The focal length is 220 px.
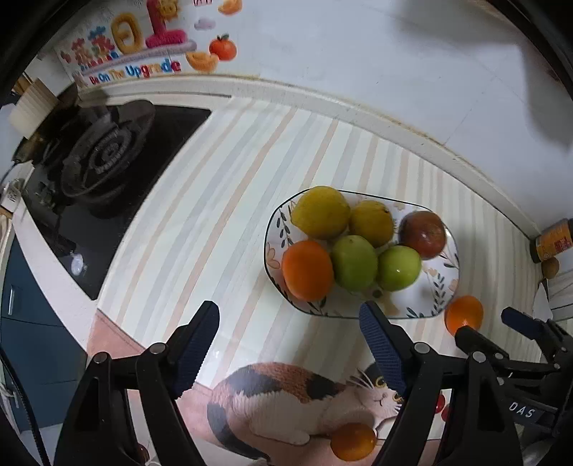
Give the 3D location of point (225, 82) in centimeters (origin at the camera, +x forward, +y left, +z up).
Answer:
(34.7, 12.8, 32.9)

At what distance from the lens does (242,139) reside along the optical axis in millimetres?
335

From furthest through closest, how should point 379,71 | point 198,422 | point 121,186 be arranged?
point 121,186 → point 379,71 → point 198,422

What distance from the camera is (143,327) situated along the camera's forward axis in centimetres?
23.6

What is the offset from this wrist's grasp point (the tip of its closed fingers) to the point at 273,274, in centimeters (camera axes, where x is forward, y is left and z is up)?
(10.9, 1.6, 0.1)

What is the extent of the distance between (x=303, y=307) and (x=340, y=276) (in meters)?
0.05

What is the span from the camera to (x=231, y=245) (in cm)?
27.8

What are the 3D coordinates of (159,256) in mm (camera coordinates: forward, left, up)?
(268, 179, -18)

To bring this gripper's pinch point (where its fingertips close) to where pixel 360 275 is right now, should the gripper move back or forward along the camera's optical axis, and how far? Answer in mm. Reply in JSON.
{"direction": "forward", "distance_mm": 83}

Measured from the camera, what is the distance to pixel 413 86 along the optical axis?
0.24 meters

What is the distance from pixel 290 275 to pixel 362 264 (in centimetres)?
7.3

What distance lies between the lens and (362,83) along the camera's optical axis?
0.906 ft

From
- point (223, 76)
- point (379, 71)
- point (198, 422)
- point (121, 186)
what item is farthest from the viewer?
point (223, 76)

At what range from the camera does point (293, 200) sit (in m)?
0.27

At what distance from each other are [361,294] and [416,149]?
295 mm

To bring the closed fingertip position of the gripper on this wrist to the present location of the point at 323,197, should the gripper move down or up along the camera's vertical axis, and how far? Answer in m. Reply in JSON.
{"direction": "up", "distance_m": 0.083}

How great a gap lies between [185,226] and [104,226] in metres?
0.17

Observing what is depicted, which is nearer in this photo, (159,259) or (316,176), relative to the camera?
(159,259)

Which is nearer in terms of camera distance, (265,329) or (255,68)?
(265,329)

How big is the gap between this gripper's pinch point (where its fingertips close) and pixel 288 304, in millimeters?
133

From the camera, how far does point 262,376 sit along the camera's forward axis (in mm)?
228

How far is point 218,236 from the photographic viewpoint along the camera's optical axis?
28.1 centimetres

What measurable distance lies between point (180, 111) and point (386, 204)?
432mm

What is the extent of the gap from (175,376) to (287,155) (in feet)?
1.07

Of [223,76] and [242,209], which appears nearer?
[242,209]

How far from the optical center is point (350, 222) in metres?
0.25

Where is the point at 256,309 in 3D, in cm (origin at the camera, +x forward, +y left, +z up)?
(25.4, 3.8, -7.9)
